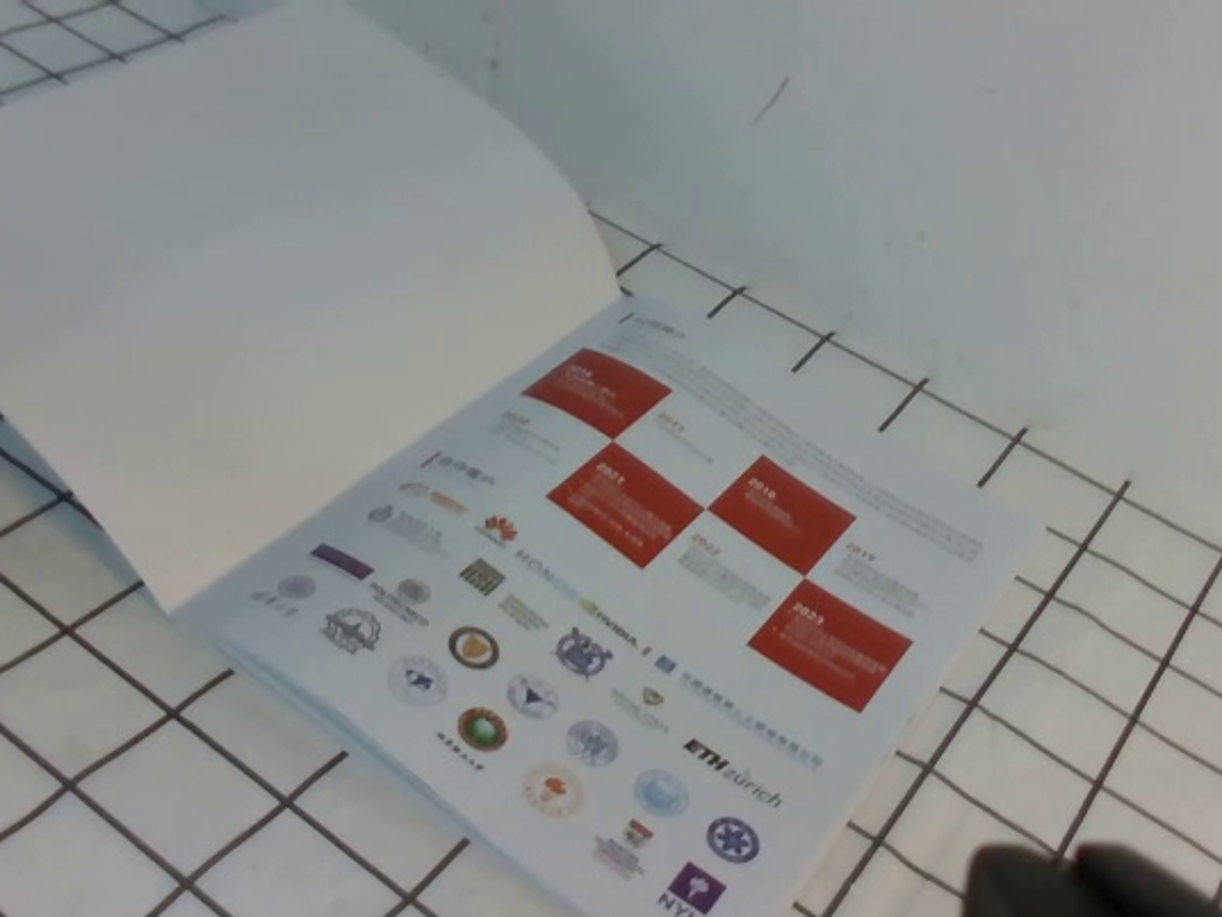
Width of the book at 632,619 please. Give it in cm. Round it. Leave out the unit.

41

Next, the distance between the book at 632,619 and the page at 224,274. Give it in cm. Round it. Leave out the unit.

20

